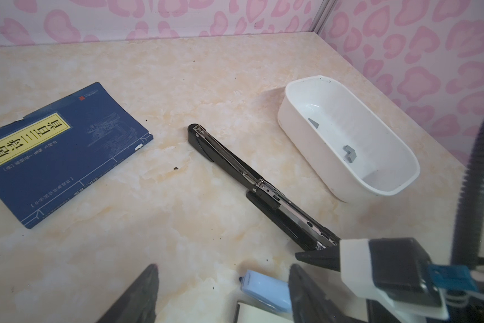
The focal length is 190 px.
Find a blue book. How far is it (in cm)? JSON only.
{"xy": [56, 151], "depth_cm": 25.7}
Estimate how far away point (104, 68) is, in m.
0.37
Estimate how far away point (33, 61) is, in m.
0.35
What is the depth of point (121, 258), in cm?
22.2
